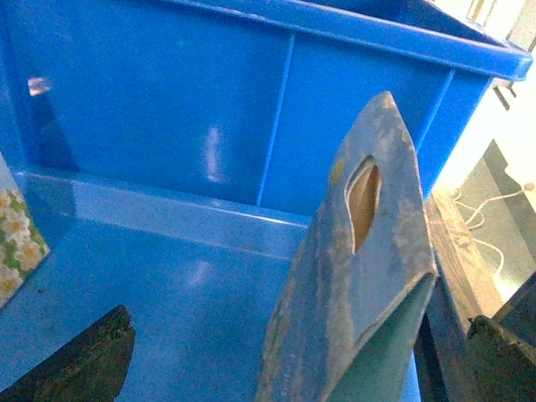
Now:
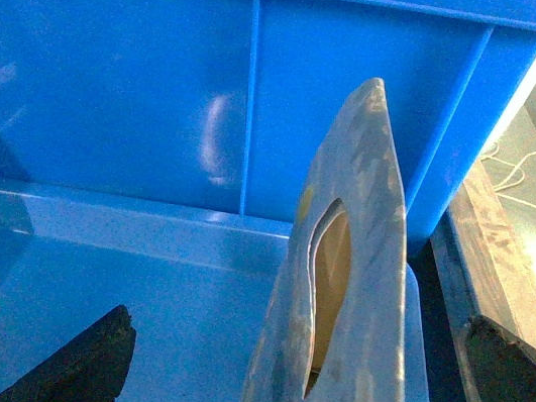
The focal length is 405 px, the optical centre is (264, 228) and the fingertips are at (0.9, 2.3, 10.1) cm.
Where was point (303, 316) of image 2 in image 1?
[344, 228]
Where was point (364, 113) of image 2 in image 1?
[381, 109]
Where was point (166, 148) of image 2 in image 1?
[200, 148]
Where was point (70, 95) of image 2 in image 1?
[124, 98]
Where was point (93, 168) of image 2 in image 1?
[134, 161]
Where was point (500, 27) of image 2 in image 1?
[459, 71]
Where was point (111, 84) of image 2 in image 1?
[161, 92]
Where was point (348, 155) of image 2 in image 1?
[373, 131]
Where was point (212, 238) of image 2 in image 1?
[233, 224]
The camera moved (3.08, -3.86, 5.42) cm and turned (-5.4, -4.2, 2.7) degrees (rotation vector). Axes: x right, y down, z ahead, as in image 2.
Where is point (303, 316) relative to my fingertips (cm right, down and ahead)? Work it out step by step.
Match in image 1: (344, 228)
Lens distortion: small
Without the rotation = (344, 228) rotated by (5.4, 4.2, -2.7) degrees = (375, 185)
Disparity in y = 185 − 316 = -131 px
Pixels from centre = 185 − 228 = -43 px
Depth = (focal length × move down − pixels from centre × move ahead) ÷ disparity = (405 × (-3.86) − (-43) × 5.42) ÷ (-131) = (-1563.3 − (-233.06)) ÷ (-131) = -1330.24 ÷ (-131) = 10.2 cm
Right of the camera = (x − centre x) × depth ÷ focal length = (303 − 264) × 10.2 ÷ 405 = 1.0 cm
Down from the camera = (y − centre y) × depth ÷ focal length = (316 − 228) × 10.2 ÷ 405 = 2.2 cm
From the fingertips = (right, down, depth) − fingertips = (1.0, 2.2, 10.2) − (0.9, 2.3, 10.1) = (0.1, -0.1, 0.1) cm
Is that point where the fingertips would close? yes
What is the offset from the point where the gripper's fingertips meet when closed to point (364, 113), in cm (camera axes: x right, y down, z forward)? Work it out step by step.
Match in image 1: (381, 109)
Lens distortion: small
Without the rotation = (381, 109) rotated by (5.4, 4.2, -2.7) degrees = (412, 56)
Disparity in y = 56 − 113 = -57 px
Pixels from centre = 56 − 228 = -172 px
Depth = (focal length × move down − pixels from centre × move ahead) ÷ disparity = (405 × (-3.86) − (-172) × 5.42) ÷ (-57) = (-1563.3 − (-932.24)) ÷ (-57) = -631.06 ÷ (-57) = 11.1 cm
Right of the camera = (x − centre x) × depth ÷ focal length = (364 − 264) × 11.1 ÷ 405 = 2.7 cm
Down from the camera = (y − centre y) × depth ÷ focal length = (113 − 228) × 11.1 ÷ 405 = -3.2 cm
From the fingertips = (right, down, depth) − fingertips = (2.7, -3.2, 11.1) − (0.9, 2.3, 10.1) = (1.8, -5.5, 1.0) cm
Is that point where the fingertips would close? no
